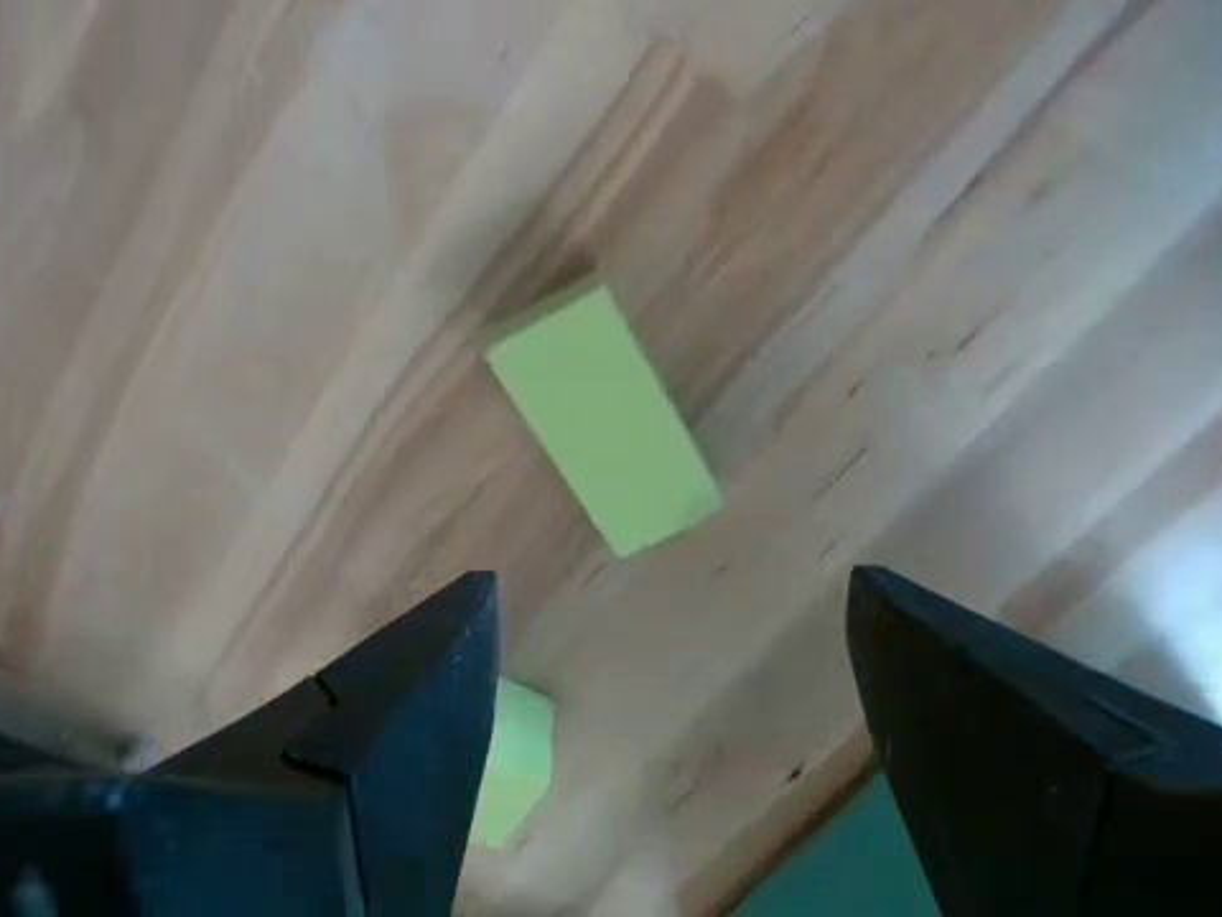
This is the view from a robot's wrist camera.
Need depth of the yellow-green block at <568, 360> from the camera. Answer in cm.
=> 17.6 cm.
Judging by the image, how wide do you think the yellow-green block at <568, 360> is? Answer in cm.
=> 2.9 cm.
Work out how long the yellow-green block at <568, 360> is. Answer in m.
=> 0.060 m.
